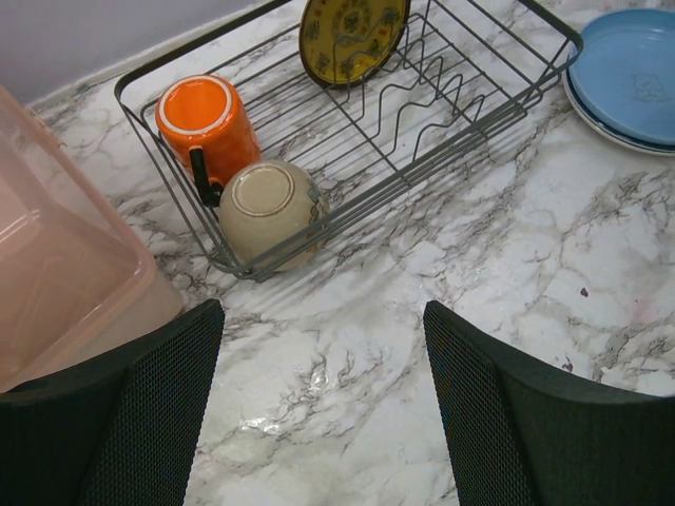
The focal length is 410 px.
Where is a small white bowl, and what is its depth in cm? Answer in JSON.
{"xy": [270, 200], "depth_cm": 37.3}
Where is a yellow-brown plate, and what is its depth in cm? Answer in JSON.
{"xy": [350, 37], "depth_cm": 48.1}
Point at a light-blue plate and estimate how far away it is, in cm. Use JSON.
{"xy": [622, 76], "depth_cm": 48.3}
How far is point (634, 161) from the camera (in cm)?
46.4
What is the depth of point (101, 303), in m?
0.31
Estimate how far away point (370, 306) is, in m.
0.42
